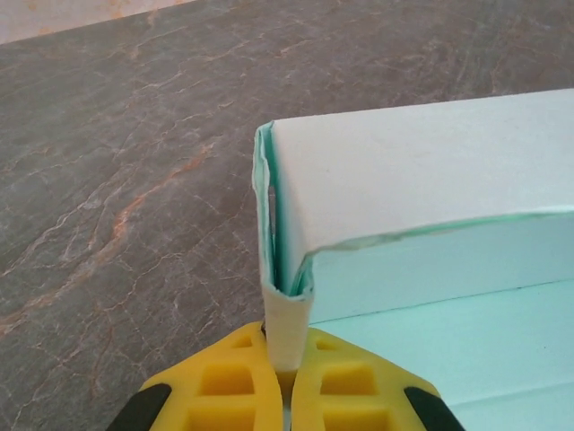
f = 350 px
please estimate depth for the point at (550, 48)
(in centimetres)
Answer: Around 32.3 centimetres.
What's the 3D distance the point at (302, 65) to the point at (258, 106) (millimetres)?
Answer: Around 69 millimetres.
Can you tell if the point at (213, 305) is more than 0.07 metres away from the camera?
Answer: Yes.
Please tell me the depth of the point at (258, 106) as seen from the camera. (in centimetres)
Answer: Around 27.2 centimetres.
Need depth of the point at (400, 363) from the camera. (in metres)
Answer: Around 0.150 metres.
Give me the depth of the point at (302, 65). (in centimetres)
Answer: Around 30.8 centimetres.
